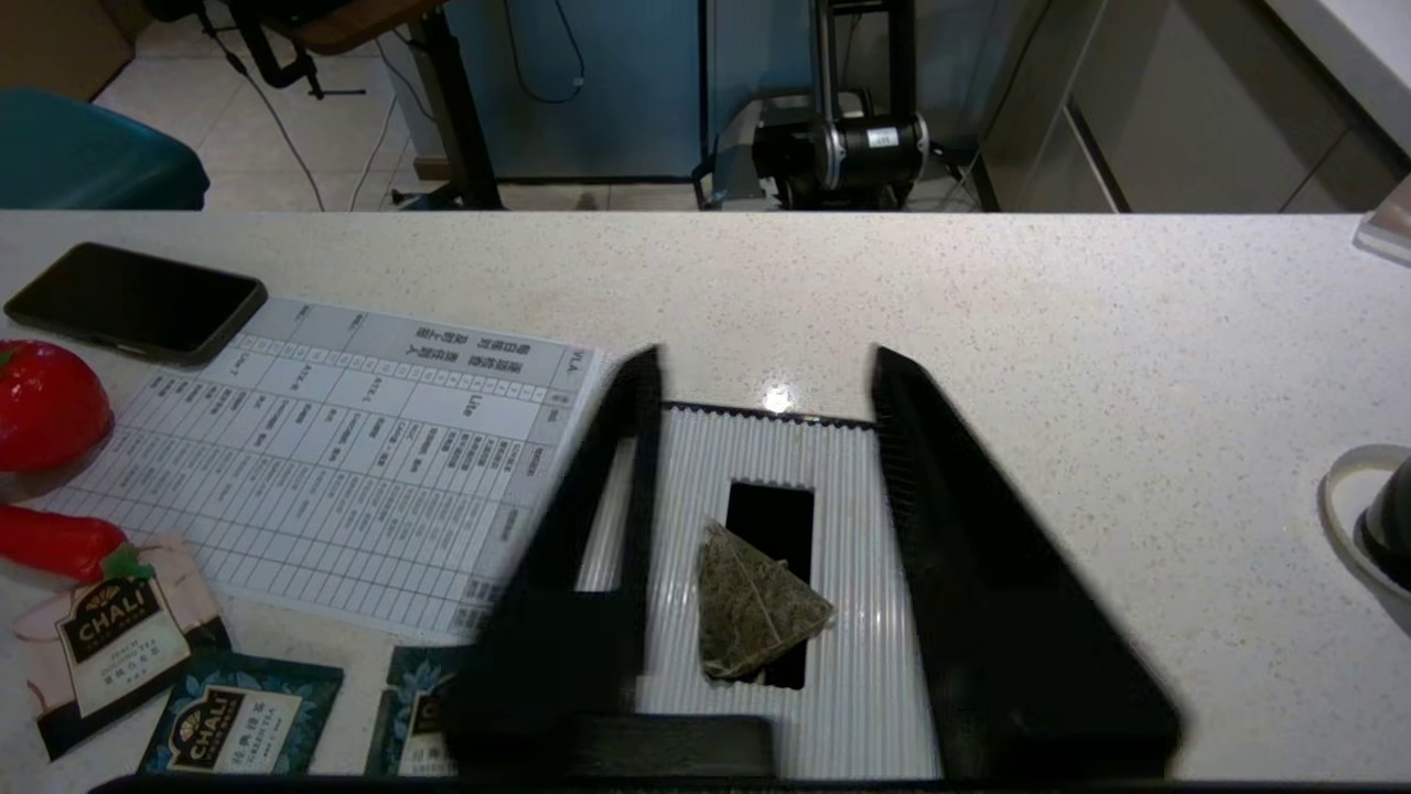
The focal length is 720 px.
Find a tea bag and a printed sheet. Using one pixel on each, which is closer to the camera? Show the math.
Tea bag: pixel (755, 608), depth ≈ 23.2 cm
Printed sheet: pixel (332, 441), depth ≈ 45.6 cm
Compare the depths: 23.2 < 45.6
Closer to the camera: tea bag
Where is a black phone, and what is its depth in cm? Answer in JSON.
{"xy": [133, 300], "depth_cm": 51.3}
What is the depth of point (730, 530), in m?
0.257
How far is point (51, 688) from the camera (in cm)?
36.2
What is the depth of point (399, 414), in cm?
46.9
